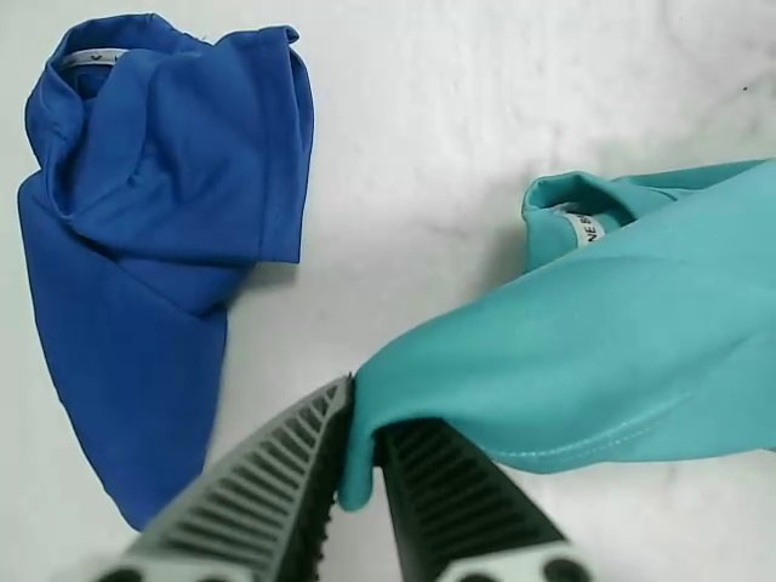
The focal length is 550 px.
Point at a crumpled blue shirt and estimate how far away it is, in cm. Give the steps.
Position in the image: (157, 241)
Edge pixels: (129, 522), (178, 30)
Size in pixels = sqrt((178 - 129)^2 + (522 - 30)^2) = 494 px
True size: about 23.1 cm
Depth = focal length * true size / size in pixels = 550 * 23.1 / 494 = 25.7 cm
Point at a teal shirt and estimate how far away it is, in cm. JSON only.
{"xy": [605, 352], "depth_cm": 11.8}
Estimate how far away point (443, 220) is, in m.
0.238
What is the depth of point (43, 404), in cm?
32.5
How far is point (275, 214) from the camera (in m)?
0.245
